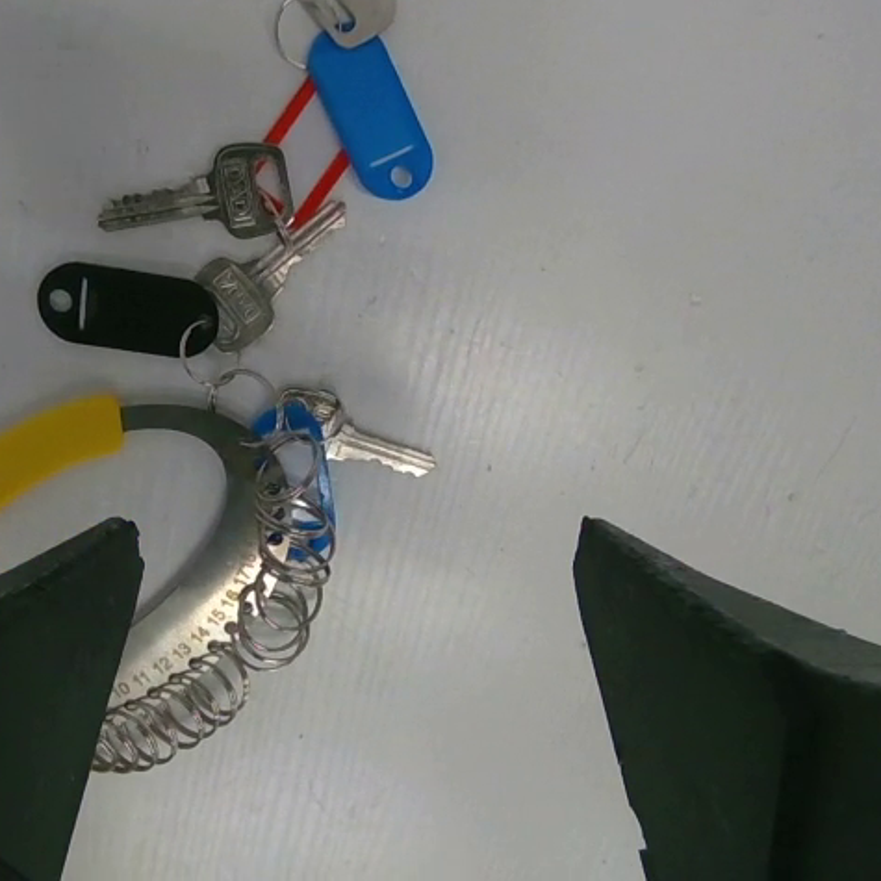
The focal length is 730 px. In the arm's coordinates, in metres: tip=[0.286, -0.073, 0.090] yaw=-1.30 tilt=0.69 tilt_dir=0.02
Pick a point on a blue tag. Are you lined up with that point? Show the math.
Blue tag: at (364, 97)
Spot straight below the gripper: (314, 452)
Error right in the picture ~ 0.013 m
Error up in the picture ~ 0.099 m
Picture right, in the arm's axes = (cos(yaw), sin(yaw)) = (cos(-1.30), sin(-1.30)) = (0.267, -0.964)
Picture up, in the arm's axes = (-sin(yaw), cos(yaw)) = (0.964, 0.267)
Move = error right * picture right + error up * picture up = 0.013 * (0.267, -0.964) + 0.099 * (0.964, 0.267) = (0.099, 0.014) m
New position = tip + move = (0.286, -0.073) + (0.099, 0.014) = (0.385, -0.059) m
Length of the move = sqrt(0.099**2 + 0.014**2) = 0.100 m
Lined up (within 0.02 m)? 0.100 >= 0.02, so no
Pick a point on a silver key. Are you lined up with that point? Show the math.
Silver key: at (229, 195)
Spot straight below the gripper: (314, 452)
Error right in the picture ~ -0.023 m
Error up in the picture ~ 0.073 m
Picture right, in the arm's axes = (cos(yaw), sin(yaw)) = (cos(-1.30), sin(-1.30)) = (0.267, -0.964)
Picture up, in the arm's axes = (-sin(yaw), cos(yaw)) = (0.964, 0.267)
Move = error right * picture right + error up * picture up = -0.023 * (0.267, -0.964) + 0.073 * (0.964, 0.267) = (0.064, 0.042) m
New position = tip + move = (0.286, -0.073) + (0.064, 0.042) = (0.350, -0.031) m
Length of the move = sqrt(0.064**2 + 0.042**2) = 0.077 m
Lined up (within 0.02 m)? 0.077 >= 0.02, so no
